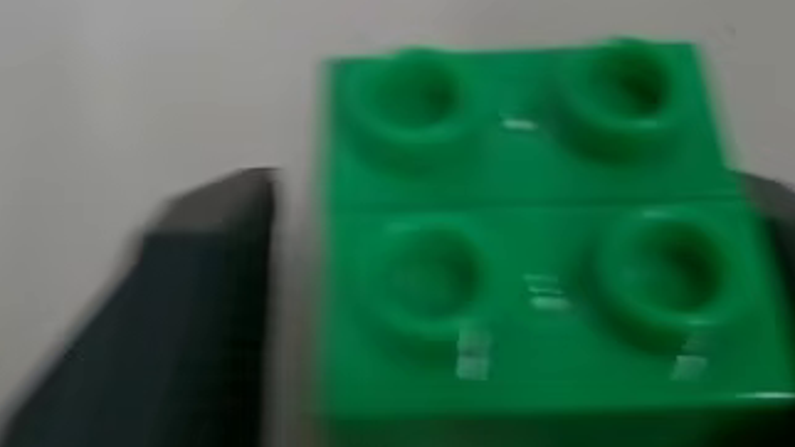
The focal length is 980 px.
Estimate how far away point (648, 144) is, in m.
0.076
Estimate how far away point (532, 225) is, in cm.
7.4
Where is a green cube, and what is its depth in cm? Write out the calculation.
Position in the image: (554, 317)
Edge pixels: (325, 309), (779, 288)
Size in the image = sqrt((779 - 325)^2 + (309 - 288)^2) = 454 px
Real size ≈ 3.3 cm
Depth = focal length * real size / size in the image = 980 * 3.3 / 454 = 7.1 cm
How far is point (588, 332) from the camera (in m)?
0.068
